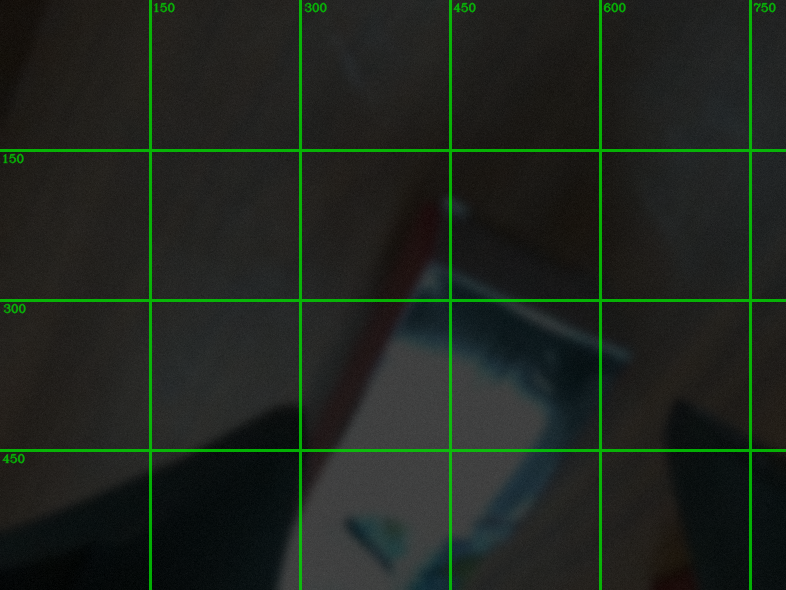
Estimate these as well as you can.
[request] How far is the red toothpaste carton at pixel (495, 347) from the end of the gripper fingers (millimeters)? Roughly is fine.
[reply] 23
